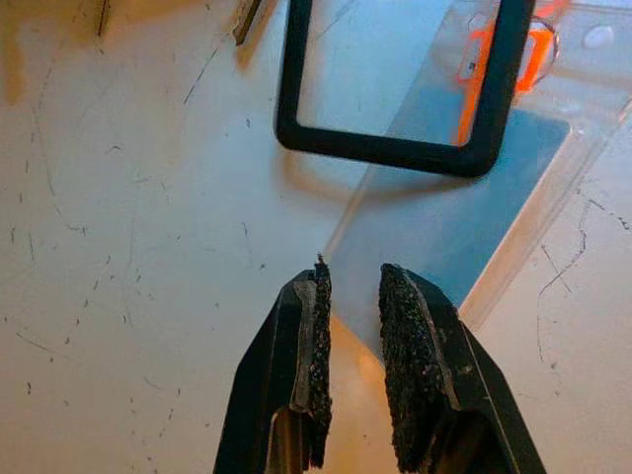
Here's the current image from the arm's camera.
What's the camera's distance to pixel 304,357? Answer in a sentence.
Pixel 304,357 sits 7 cm from the camera.
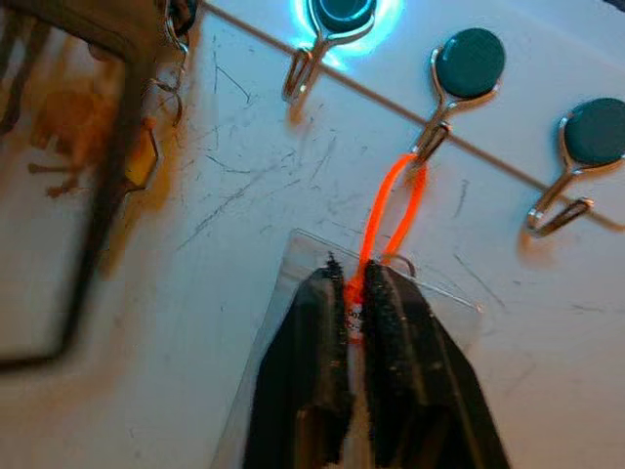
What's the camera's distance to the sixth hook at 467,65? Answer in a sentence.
The sixth hook at 467,65 sits 12 cm from the camera.
